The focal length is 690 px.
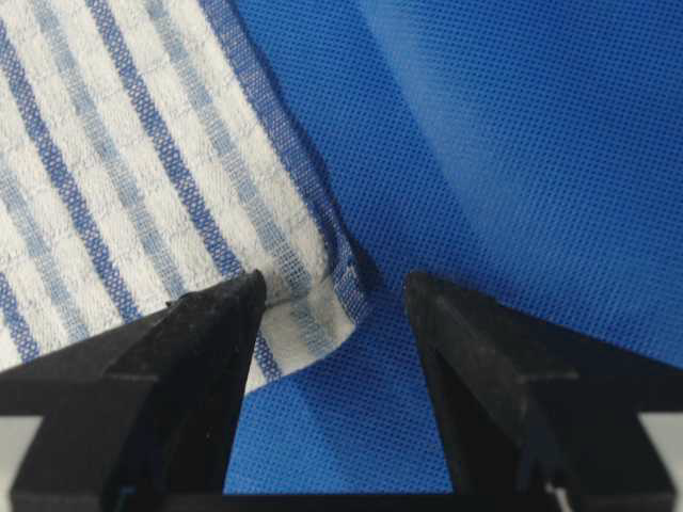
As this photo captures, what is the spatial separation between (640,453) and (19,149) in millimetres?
155

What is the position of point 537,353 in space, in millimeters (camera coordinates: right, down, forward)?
(28, 12, 97)

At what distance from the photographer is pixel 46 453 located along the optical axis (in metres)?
0.08

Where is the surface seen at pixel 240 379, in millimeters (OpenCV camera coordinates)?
(-18, 22, 132)

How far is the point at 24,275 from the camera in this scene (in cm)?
17.0

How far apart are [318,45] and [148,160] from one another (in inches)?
1.98

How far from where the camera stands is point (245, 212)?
16.7 cm

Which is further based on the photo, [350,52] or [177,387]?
[350,52]

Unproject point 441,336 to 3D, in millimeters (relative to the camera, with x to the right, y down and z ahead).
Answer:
(19, 13, 125)

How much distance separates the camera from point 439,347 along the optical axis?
12.8 centimetres

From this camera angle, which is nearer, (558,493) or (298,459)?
(558,493)

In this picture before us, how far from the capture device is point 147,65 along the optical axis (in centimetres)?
17.1

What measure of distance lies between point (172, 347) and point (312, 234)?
71mm

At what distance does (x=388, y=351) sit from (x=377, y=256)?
0.02 m

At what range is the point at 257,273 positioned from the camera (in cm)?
14.7

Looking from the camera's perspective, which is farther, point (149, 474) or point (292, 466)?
point (292, 466)

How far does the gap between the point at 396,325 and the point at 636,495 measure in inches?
3.70

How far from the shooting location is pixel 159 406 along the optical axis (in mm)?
83

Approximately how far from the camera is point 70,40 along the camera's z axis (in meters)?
0.17

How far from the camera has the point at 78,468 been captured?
0.253ft
